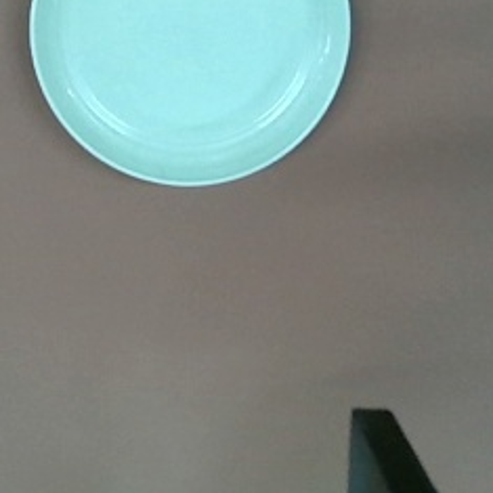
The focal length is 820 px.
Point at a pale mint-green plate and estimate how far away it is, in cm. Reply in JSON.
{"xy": [189, 28], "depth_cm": 52.4}
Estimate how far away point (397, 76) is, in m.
0.537
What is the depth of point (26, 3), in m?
0.521
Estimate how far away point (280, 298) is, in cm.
58.6
